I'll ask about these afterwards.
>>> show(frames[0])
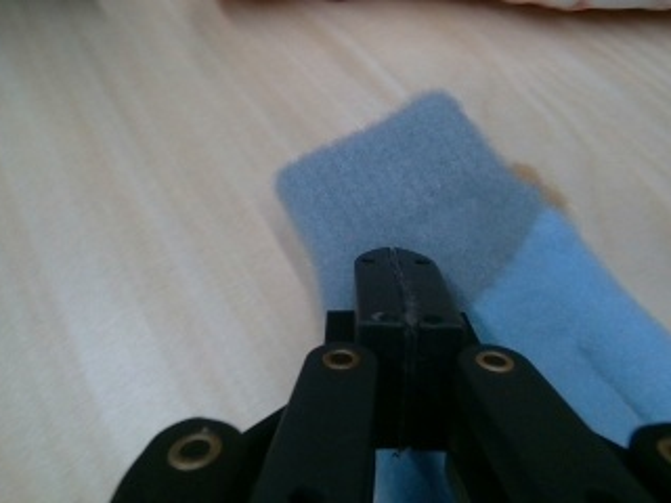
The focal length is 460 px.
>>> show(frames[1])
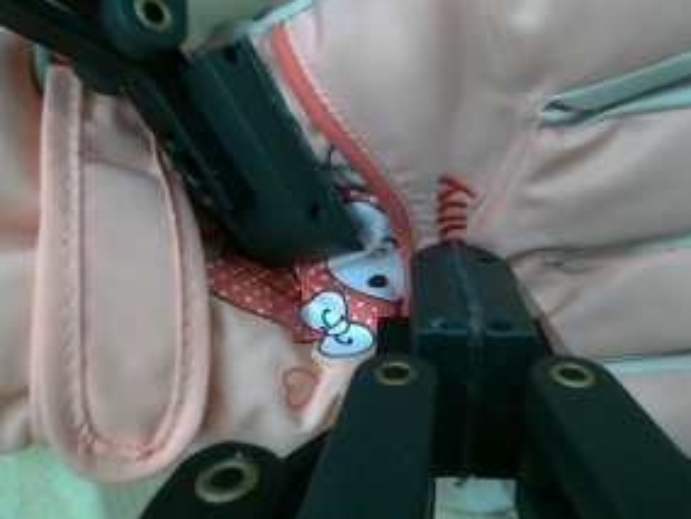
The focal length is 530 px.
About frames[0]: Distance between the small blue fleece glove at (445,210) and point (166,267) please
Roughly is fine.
Roughly 8 centimetres.

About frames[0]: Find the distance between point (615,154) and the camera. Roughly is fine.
Roughly 13 centimetres.

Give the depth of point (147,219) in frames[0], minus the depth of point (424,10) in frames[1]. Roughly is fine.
3 centimetres.

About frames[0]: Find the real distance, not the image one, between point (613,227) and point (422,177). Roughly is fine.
Roughly 5 centimetres.

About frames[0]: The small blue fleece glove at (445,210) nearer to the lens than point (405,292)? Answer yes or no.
No.

